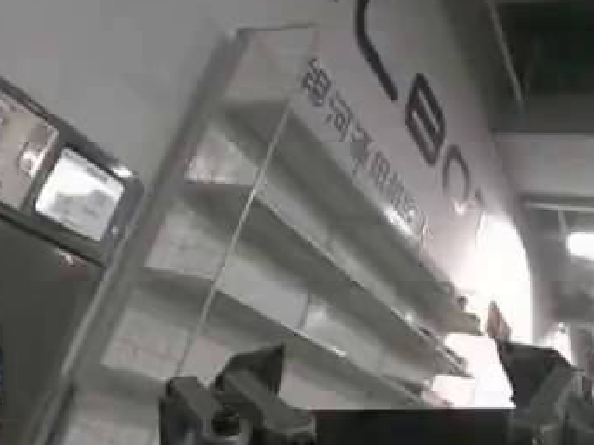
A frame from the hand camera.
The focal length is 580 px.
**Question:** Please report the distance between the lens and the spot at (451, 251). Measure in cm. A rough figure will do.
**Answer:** 455

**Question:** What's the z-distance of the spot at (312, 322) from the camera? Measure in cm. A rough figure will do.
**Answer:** 310

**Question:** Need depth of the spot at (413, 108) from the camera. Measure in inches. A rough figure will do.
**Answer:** 147

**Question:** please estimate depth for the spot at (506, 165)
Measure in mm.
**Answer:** 5632

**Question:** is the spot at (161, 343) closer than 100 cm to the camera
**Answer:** Nope.

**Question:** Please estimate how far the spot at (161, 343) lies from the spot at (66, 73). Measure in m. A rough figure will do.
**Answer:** 0.92

